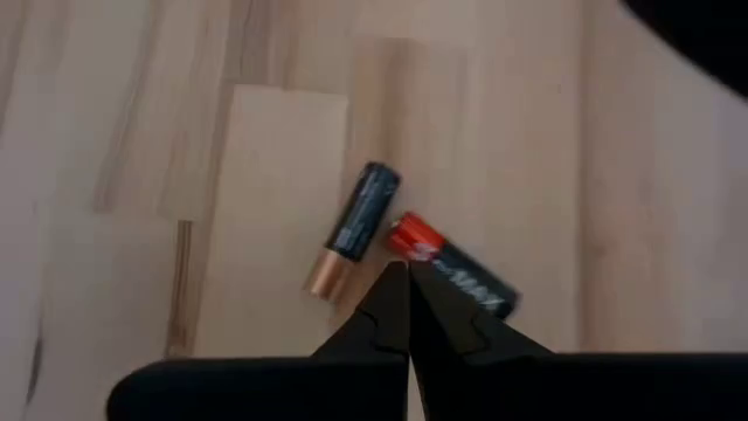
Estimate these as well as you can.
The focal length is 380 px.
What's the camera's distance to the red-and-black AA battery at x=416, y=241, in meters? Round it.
I'd estimate 0.12 m.
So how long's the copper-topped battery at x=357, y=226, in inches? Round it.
I'd guess 2 in.
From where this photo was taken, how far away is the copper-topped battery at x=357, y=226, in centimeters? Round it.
It's roughly 12 cm from the lens.
